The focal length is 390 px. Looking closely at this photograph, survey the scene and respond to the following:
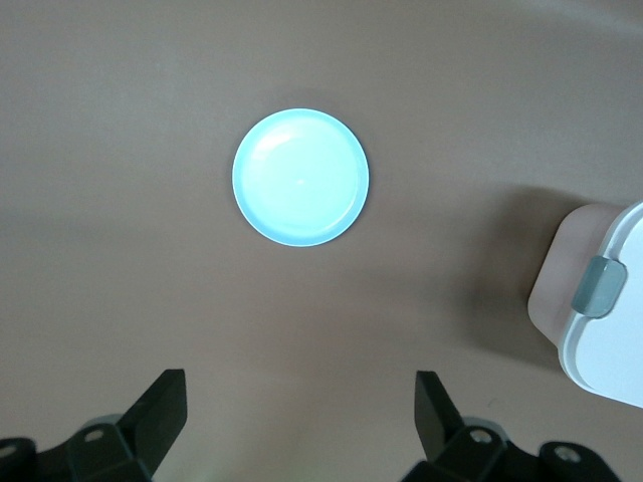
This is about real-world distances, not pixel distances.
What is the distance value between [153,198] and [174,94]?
0.480 feet

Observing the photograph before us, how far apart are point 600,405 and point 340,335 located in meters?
0.432

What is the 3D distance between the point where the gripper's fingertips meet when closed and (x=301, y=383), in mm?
475

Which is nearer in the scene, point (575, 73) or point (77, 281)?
point (575, 73)

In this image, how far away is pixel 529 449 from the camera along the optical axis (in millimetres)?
632

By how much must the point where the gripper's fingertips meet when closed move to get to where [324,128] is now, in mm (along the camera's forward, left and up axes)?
(356, -9, 219)

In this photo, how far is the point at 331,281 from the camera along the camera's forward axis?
1.894 ft

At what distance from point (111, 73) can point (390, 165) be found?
399 millimetres

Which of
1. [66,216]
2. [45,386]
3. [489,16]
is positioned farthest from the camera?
[45,386]

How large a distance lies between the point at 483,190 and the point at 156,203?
1.530 feet

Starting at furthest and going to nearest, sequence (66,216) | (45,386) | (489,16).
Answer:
(45,386) → (66,216) → (489,16)

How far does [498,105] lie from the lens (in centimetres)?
52.4

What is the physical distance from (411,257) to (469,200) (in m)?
0.115

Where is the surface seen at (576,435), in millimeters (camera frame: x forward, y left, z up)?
(627, -408, -309)

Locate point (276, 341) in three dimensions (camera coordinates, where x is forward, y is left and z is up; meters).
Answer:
(0.598, 0.074, -0.148)

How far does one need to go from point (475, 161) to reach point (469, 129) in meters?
0.045

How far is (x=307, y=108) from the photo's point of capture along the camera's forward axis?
52.8 cm

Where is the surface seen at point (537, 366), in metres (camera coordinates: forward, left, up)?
(0.602, -0.331, -0.188)

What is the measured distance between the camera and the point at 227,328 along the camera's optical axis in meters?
0.595

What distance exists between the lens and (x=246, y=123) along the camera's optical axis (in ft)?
1.747

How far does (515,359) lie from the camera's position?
0.600m

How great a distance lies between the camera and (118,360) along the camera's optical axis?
0.608 m

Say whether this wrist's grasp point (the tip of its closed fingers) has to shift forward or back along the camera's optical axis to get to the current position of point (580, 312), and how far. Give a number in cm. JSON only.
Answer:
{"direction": "forward", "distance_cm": 25.6}

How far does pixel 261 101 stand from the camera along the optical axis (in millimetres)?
527

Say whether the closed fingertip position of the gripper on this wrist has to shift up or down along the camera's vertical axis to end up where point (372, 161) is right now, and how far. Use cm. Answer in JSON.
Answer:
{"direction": "up", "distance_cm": 17.9}

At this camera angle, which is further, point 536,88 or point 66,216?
point 66,216

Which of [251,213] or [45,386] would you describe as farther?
[45,386]
